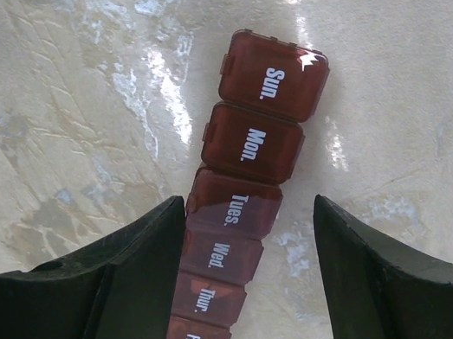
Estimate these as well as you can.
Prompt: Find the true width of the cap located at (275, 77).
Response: 3 cm

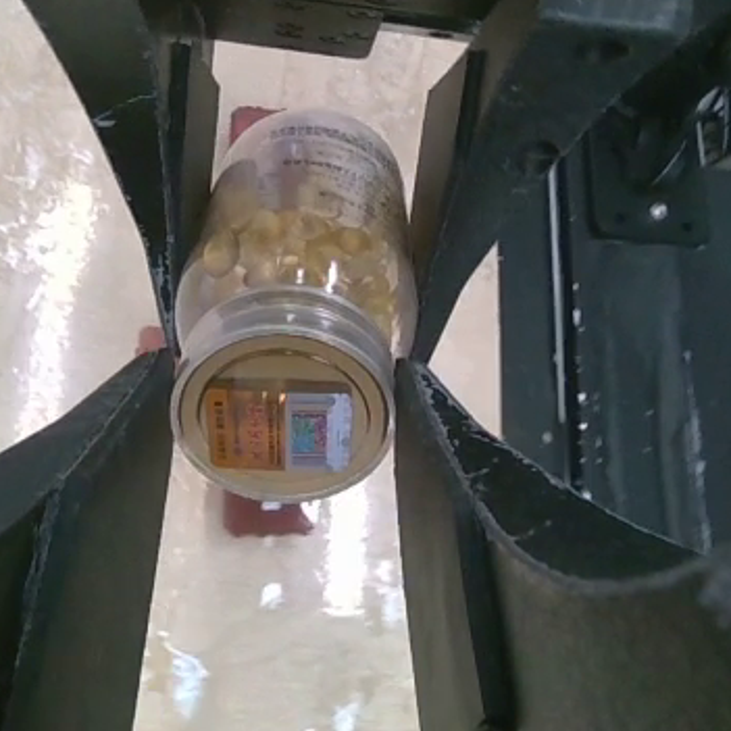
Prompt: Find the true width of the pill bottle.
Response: 5 cm

